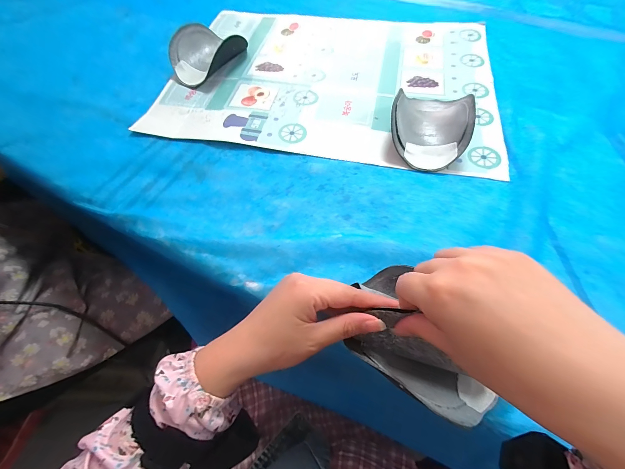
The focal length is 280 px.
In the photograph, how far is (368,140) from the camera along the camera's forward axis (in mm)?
395

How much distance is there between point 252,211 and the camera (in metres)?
0.34

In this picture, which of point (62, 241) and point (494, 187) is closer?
point (494, 187)

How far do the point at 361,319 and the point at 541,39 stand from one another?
2.087 feet

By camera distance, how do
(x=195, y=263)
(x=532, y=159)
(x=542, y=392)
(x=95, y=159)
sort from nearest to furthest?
1. (x=542, y=392)
2. (x=195, y=263)
3. (x=532, y=159)
4. (x=95, y=159)

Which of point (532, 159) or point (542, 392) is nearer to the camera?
point (542, 392)

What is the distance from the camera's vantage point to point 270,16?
1.901 feet

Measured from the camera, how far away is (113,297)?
51.5 centimetres

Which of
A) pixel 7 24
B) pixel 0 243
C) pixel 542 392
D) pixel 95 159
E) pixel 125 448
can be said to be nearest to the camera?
pixel 542 392

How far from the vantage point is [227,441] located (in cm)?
24.2

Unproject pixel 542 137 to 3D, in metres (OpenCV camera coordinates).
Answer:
(0.308, -0.130, 0.375)

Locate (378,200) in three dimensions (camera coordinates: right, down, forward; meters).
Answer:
(0.081, -0.042, 0.343)

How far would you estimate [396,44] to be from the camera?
50.8cm

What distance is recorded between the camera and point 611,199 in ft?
1.09

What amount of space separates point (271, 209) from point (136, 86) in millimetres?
370

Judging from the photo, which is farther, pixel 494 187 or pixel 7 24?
pixel 7 24

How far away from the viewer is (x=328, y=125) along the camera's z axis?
408 mm

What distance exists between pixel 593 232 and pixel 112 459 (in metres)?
0.50

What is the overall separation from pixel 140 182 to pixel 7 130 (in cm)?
28.1

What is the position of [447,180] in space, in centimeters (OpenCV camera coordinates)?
(17.1, -6.8, 35.3)

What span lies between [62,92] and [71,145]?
13.2 cm

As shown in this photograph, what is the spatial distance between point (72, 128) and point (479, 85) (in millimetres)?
632

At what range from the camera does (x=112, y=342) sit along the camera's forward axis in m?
0.50
